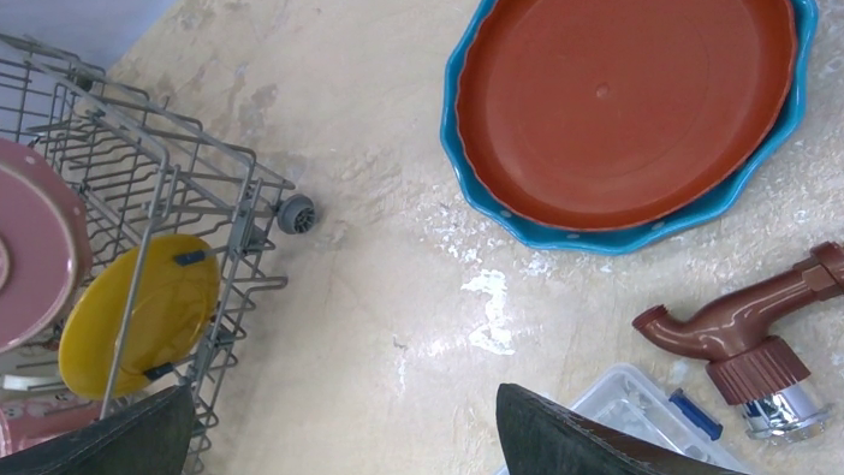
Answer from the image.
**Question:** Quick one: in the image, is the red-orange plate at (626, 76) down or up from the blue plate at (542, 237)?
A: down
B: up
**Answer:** B

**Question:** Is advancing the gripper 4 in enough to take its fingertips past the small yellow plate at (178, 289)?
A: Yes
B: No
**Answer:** B

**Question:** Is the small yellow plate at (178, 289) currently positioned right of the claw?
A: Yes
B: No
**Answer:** B

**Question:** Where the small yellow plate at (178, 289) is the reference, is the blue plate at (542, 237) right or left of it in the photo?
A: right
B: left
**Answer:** A

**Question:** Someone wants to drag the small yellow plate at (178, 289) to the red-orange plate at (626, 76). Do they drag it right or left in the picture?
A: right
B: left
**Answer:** A

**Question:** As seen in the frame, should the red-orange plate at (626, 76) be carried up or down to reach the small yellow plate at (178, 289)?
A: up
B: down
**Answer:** B

